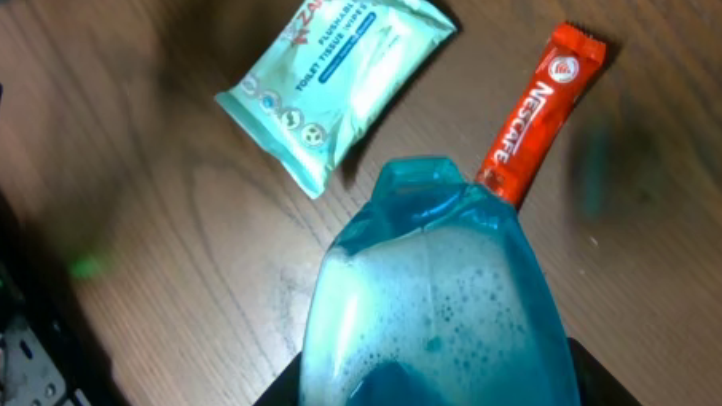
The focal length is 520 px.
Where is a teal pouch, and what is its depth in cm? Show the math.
Pixel: (364, 31)
Edge pixels: (283, 28), (382, 109)
Size in the image = √((382 − 283)² + (109 − 28)²) = 128 px
Real size ≈ 7.0 cm
Depth = focal length × real size / size in the image = 520 × 7.0 / 128 = 28.4 cm
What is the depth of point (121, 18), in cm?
36.4
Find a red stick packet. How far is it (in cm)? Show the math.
Pixel: (572, 58)
Edge pixels: (519, 102), (562, 126)
Size in the image = √((562 − 519)² + (126 − 102)²) = 49 px
Real size ≈ 2.6 cm
Depth = focal length × real size / size in the image = 520 × 2.6 / 49 = 27.6 cm
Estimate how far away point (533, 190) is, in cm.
28.3
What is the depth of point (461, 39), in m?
0.293
